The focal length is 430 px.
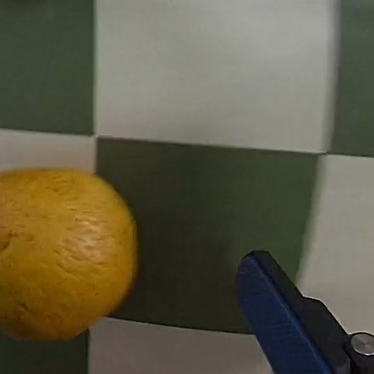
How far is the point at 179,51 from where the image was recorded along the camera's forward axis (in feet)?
0.45

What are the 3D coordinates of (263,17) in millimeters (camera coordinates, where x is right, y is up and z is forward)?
(27, 54, 132)

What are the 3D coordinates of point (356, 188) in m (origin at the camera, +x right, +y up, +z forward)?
(0.063, -0.002, 0.148)

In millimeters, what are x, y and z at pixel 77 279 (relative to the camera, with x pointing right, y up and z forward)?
(-28, -25, 110)

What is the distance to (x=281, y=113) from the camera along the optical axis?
0.464 ft

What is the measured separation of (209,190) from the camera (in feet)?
0.50

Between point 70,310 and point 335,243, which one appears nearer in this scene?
point 70,310

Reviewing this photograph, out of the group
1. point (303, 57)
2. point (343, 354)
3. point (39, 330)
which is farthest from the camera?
point (303, 57)

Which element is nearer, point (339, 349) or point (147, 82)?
point (339, 349)

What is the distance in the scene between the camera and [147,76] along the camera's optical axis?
0.14 m

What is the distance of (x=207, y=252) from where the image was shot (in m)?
0.16

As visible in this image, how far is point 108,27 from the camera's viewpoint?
136 millimetres

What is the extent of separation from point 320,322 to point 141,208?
8.3 cm

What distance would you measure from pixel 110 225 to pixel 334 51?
0.09m

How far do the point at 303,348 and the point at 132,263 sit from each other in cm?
6.1

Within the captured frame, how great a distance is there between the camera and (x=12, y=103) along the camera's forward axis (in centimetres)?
14.6

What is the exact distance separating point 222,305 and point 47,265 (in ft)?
0.27

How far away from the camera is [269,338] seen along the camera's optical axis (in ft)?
0.34

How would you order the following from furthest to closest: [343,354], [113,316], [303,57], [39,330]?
[113,316] > [303,57] > [39,330] > [343,354]

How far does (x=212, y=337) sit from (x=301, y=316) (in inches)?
3.35

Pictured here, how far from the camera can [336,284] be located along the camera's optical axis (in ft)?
0.52

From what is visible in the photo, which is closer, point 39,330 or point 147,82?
point 39,330
